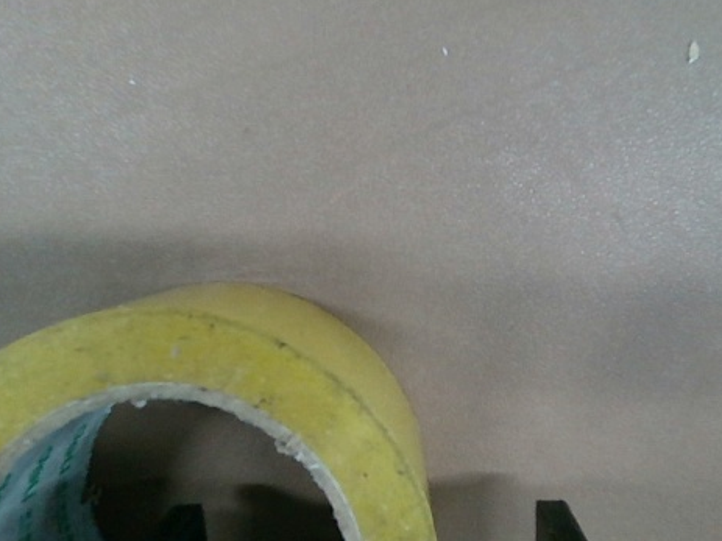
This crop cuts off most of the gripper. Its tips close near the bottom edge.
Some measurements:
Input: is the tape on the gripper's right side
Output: No.
